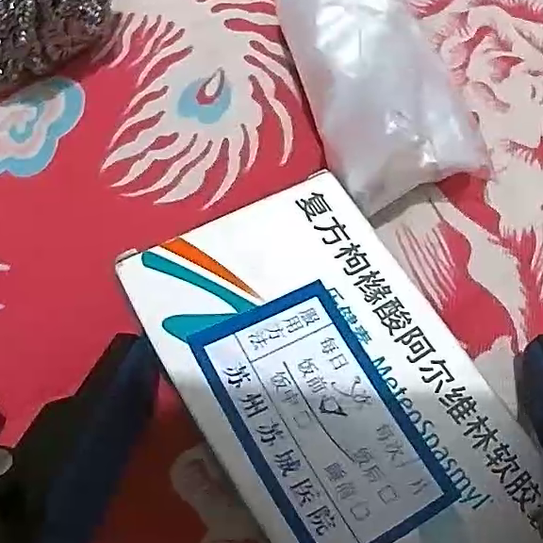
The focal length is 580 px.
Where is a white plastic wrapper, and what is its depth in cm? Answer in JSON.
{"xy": [395, 123], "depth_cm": 13.2}
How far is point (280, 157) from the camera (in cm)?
14.9
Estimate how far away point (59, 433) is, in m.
0.078
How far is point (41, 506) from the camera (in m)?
0.063
